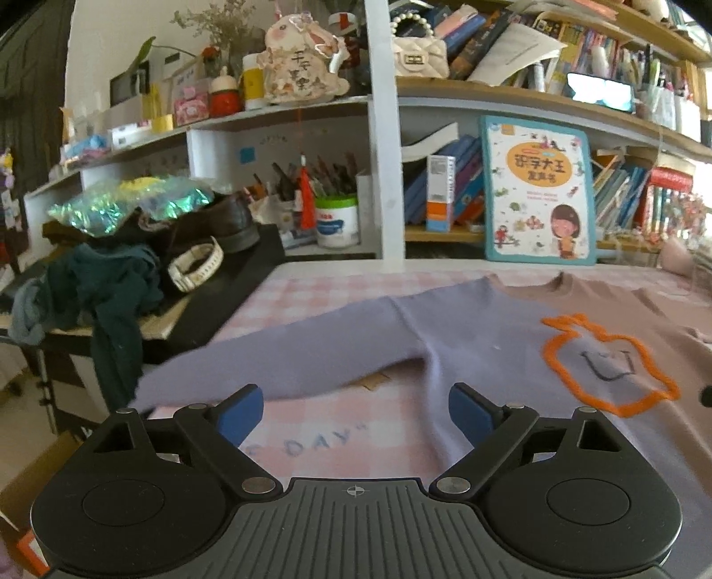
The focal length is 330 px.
[request] If I'm looking through this camera, how far away is the white watch near (196,263) in mm?
[reply] Relative to the camera, the white watch near (196,263) sits at a depth of 457 millimetres.
[request] Which is closer to the camera if you compare point (492,263) and point (153,192)?
[reply] Of point (153,192) and point (492,263), the one nearer the lens is point (153,192).
[request] How far away from the viewer does point (379,183) sit in mm?
[reply] The depth at point (379,183) is 541 millimetres.
[request] distance from camera to point (549,99) in mm?
[reply] Seen from the camera, point (549,99) lies at a depth of 447 millimetres.
[request] Find the depth of point (100,119). (Unit: mm)
[reply] The depth at point (100,119) is 718 millimetres.
